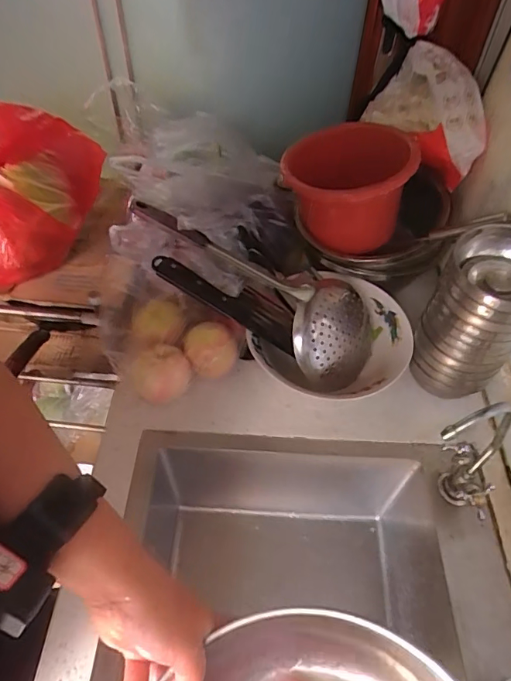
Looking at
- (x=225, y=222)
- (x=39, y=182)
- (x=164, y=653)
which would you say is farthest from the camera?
(x=225, y=222)

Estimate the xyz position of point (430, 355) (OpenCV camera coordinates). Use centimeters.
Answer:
(23.2, 2.0, 61.6)

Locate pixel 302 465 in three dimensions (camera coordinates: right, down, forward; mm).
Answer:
(64, 172, 637)

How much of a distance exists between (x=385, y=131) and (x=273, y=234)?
23.0 centimetres

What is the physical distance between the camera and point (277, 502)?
0.731m

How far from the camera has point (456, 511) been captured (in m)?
0.581

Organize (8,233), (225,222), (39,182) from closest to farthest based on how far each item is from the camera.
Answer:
(8,233) < (39,182) < (225,222)

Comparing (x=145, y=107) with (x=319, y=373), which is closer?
(x=319, y=373)

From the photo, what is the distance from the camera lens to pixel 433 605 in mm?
580

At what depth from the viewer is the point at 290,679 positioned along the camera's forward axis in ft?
1.313

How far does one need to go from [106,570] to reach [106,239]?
59.4 centimetres

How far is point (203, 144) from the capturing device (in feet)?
2.327

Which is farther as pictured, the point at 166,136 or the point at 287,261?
the point at 287,261

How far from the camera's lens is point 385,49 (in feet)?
2.550

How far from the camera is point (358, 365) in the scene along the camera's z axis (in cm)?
64.7

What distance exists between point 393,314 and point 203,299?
28.0 cm

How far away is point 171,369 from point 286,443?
18.4 cm

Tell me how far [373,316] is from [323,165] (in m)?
0.266

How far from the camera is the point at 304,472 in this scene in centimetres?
65.6

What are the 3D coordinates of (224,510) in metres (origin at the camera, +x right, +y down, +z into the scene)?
(-0.051, 0.278, 0.756)

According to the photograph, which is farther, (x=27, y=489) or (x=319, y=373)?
(x=319, y=373)

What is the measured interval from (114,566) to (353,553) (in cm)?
49.2

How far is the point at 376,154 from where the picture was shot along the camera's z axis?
0.722 m
